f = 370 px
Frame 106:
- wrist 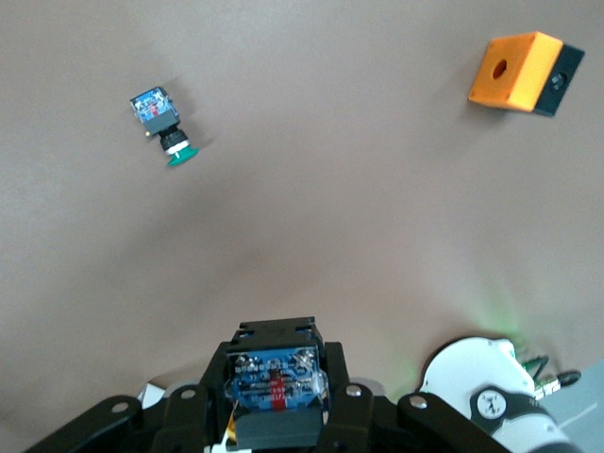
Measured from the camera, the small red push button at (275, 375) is 13.3 cm away.
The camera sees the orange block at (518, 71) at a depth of 38.5 cm.
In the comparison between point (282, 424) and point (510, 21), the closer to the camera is point (282, 424).
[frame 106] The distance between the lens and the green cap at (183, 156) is 39.3 cm.
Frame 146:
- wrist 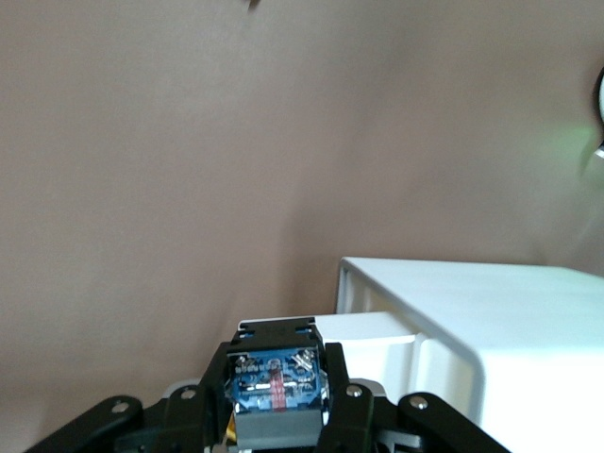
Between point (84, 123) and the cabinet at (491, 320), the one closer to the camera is the cabinet at (491, 320).
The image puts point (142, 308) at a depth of 44.8 cm.
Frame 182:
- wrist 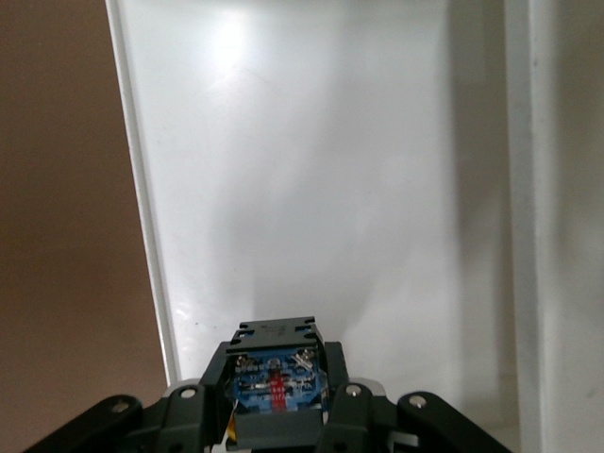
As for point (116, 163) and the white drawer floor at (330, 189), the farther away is point (116, 163).
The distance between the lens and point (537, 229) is 11.9 cm.
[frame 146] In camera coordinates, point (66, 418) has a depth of 44.7 cm.
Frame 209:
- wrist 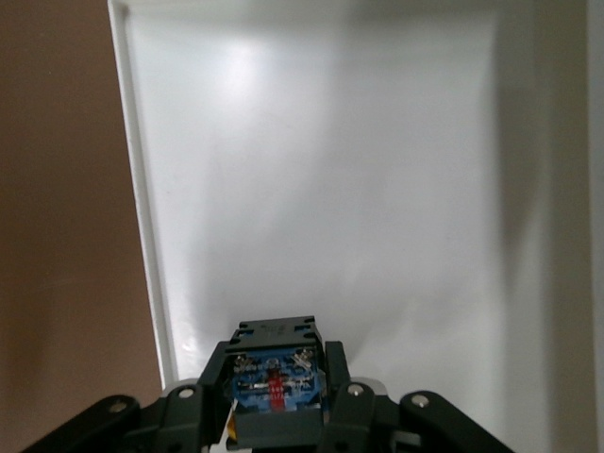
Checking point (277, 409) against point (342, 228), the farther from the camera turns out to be point (342, 228).
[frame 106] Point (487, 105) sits 46.0 cm from the camera.
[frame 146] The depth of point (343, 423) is 9.5 cm.
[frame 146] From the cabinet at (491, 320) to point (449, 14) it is 40.3 cm.
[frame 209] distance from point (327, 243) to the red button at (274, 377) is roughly 6.4 cm
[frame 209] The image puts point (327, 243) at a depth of 16.9 cm.
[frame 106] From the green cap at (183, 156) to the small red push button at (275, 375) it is 31.5 cm.
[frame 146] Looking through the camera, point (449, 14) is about 47.5 cm away.
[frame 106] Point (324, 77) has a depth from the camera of 41.9 cm.
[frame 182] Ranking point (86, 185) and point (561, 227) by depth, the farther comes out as point (86, 185).
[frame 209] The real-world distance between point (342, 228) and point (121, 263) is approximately 22.5 cm.
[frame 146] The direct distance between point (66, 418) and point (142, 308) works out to 16.6 cm.
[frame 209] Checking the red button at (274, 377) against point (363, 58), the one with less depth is the red button at (274, 377).
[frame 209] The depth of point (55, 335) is 31.3 cm.
